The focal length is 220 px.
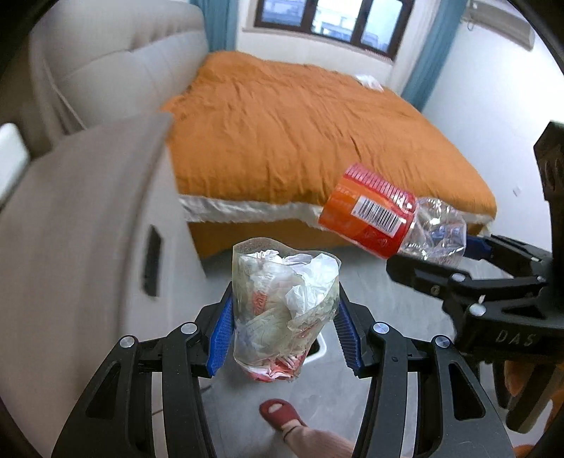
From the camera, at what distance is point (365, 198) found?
126 mm

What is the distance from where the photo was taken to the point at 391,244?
4.80 inches

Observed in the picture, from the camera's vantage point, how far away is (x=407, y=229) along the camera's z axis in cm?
11.7

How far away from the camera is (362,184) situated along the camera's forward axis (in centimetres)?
13.0

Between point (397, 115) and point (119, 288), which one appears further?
point (397, 115)

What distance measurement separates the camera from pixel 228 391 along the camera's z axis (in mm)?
660

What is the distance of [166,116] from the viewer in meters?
0.208

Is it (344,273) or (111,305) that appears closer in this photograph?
(111,305)

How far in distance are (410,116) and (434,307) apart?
1379 millimetres

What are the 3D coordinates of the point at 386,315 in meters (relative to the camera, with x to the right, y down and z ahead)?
(0.508, 0.387, 0.932)

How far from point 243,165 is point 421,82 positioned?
255.5 centimetres

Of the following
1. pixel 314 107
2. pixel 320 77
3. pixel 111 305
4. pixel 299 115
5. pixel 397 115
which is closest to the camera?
pixel 111 305

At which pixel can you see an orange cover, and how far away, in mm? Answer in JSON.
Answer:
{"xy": [317, 134], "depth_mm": 754}

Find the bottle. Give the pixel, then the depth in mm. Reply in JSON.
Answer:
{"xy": [391, 222], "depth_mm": 121}

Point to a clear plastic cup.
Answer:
[282, 307]

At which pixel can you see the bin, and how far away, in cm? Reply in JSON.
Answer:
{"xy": [319, 347], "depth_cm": 55.4}

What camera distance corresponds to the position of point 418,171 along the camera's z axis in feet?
2.500

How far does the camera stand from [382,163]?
73.4cm

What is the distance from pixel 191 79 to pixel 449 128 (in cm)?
249.8

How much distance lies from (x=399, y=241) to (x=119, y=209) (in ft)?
0.639

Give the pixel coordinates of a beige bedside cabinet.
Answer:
[78, 218]

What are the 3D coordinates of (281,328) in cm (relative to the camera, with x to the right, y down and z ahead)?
(-0.1, 4.1, 9.0)
